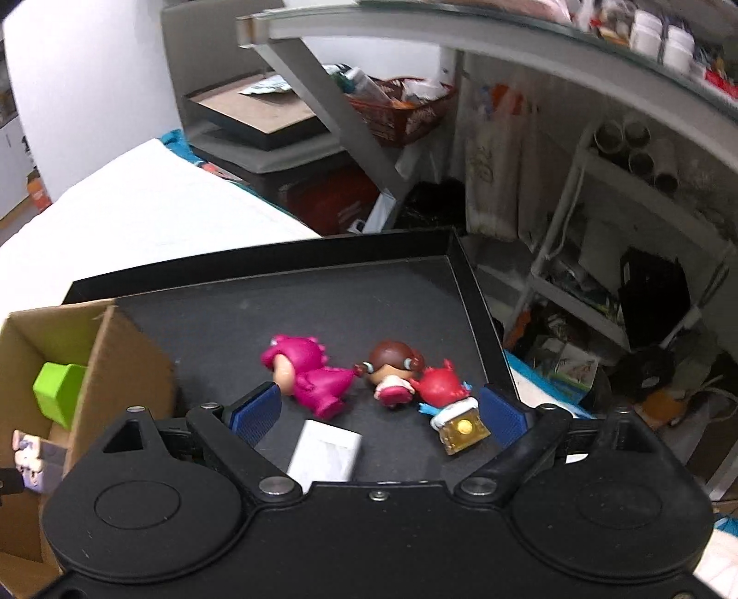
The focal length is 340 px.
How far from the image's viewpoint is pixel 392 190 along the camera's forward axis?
64.6cm

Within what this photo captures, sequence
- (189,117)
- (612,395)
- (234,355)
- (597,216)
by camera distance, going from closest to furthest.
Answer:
(234,355) < (612,395) < (597,216) < (189,117)

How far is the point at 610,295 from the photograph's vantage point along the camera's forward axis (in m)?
0.529

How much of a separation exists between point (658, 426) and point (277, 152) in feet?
2.869

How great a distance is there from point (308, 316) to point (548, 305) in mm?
644

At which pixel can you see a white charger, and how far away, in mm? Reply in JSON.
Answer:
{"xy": [325, 453], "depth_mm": 187}

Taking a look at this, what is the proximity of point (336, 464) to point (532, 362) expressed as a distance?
0.475 meters

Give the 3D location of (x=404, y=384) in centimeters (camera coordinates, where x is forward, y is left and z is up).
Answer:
(21.2, -1.6, -5.1)

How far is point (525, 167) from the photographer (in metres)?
0.476

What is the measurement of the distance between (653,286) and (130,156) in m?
1.047

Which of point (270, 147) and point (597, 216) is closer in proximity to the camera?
point (270, 147)

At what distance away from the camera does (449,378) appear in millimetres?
212

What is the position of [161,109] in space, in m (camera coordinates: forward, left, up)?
(1.194, 1.034, 0.921)

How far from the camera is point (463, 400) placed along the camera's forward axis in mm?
201

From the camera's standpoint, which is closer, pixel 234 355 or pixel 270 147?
pixel 234 355

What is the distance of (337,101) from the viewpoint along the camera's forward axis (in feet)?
1.340

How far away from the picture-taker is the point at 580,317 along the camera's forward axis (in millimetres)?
529

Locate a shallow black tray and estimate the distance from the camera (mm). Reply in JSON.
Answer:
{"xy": [461, 257], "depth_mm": 279}

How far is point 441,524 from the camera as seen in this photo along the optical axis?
4.7cm
